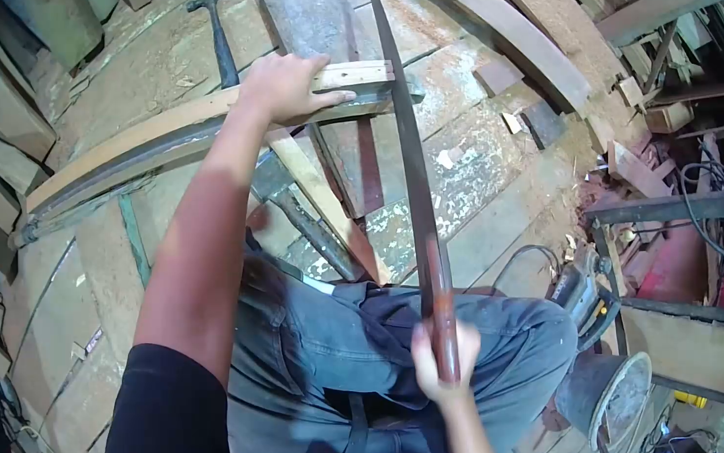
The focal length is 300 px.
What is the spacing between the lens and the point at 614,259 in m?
0.58

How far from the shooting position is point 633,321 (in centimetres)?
54.6

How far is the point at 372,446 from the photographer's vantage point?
1.052 feet

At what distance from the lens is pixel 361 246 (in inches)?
20.46

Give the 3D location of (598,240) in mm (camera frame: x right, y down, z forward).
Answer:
(606, 19, 601)

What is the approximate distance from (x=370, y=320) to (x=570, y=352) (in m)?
0.33

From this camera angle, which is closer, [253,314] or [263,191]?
[253,314]

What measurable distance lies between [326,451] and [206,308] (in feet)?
0.87

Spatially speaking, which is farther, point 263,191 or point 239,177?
point 263,191

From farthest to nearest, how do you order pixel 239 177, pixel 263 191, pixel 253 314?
pixel 263 191 > pixel 253 314 > pixel 239 177

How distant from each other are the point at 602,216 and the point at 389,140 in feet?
1.81

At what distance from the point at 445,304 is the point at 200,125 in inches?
15.08

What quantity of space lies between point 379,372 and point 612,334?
0.72 m

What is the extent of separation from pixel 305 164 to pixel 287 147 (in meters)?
0.04

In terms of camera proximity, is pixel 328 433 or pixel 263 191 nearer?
pixel 328 433

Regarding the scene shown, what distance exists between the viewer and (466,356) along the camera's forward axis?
27.5 centimetres

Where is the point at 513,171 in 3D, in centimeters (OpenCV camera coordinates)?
(33.1, -12.9, 60.2)

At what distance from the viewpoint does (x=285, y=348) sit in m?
0.31

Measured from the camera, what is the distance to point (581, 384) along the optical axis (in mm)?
510

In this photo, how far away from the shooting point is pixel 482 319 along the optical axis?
416 millimetres

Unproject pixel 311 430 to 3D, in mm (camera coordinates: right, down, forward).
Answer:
(-67, 251, 309)

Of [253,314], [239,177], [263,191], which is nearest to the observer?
[239,177]

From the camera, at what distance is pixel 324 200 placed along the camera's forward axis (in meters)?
0.51
